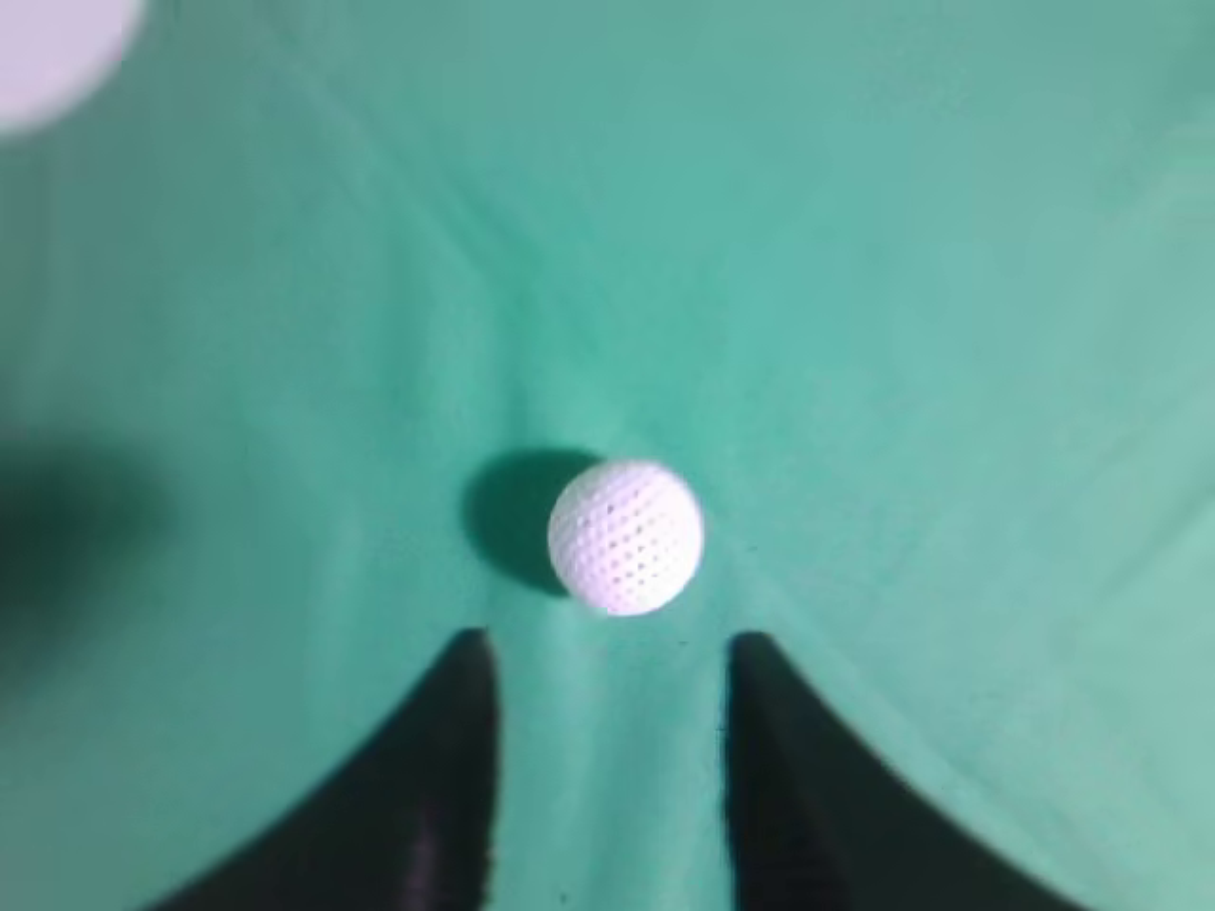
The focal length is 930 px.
* **the ball width (real):** 0.043 metres
